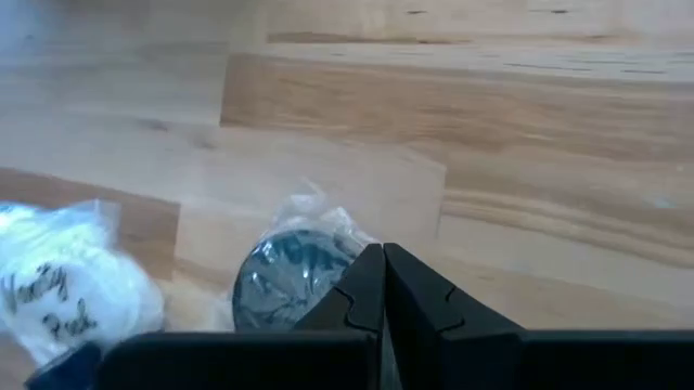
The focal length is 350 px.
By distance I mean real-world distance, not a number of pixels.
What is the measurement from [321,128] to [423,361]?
4.69 inches

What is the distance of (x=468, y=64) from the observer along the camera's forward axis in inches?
5.58

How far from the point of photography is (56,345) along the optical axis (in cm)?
18.9

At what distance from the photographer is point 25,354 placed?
23.3cm

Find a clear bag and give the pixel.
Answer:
(288, 275)

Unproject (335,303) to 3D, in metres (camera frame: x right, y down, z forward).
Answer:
(-0.003, 0.020, 0.066)

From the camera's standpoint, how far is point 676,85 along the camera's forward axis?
0.118 m

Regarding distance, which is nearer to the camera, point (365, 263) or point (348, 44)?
point (365, 263)

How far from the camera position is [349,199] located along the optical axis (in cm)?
15.8

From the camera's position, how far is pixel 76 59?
0.221m

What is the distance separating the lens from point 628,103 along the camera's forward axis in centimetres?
12.3

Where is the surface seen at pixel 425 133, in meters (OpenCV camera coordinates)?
(0.030, -0.026, 0.147)

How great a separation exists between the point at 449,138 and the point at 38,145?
0.872 feet

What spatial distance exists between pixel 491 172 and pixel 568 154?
2.8 cm

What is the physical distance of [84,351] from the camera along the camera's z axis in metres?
0.177

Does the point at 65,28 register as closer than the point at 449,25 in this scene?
No

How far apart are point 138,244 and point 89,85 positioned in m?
0.107
